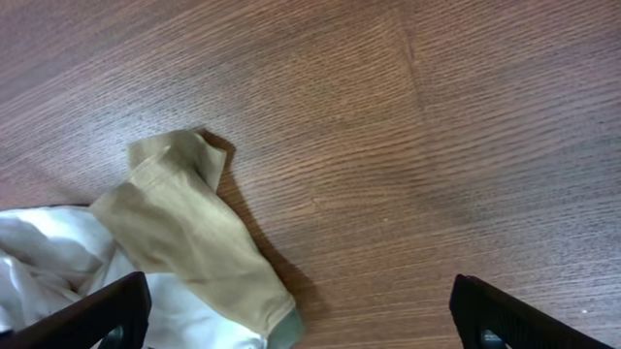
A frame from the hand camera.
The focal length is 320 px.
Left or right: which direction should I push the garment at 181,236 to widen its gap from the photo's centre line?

left

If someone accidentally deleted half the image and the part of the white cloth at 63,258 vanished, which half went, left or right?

left

